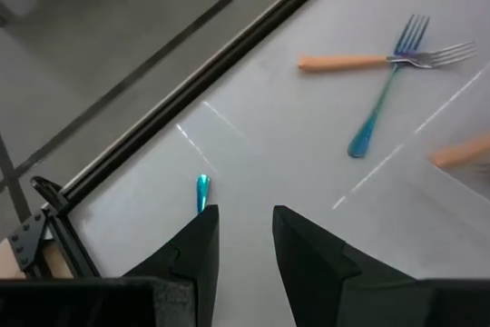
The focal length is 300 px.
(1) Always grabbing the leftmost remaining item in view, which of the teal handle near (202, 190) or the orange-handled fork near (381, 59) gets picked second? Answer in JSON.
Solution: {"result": "the orange-handled fork"}
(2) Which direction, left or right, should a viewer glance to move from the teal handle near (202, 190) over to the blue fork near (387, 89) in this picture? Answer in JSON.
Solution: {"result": "right"}
